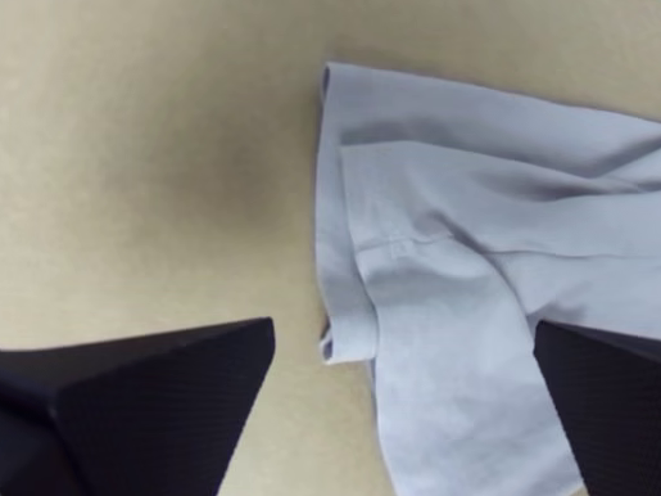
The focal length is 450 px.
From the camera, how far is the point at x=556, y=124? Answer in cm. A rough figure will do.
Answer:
22
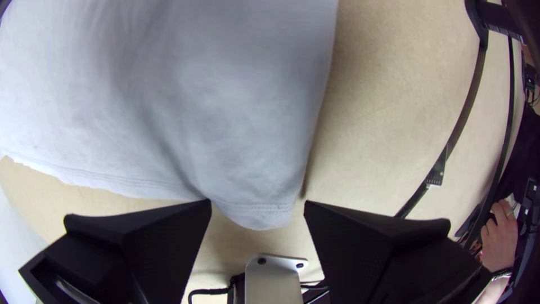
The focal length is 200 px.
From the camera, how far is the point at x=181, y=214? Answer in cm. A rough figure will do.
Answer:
8
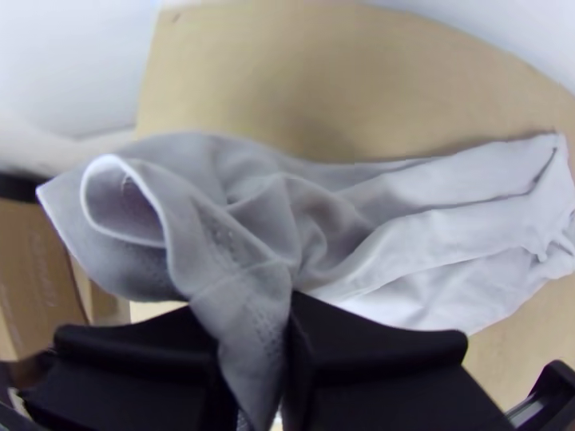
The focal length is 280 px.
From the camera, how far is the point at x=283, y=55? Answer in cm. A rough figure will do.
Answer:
25
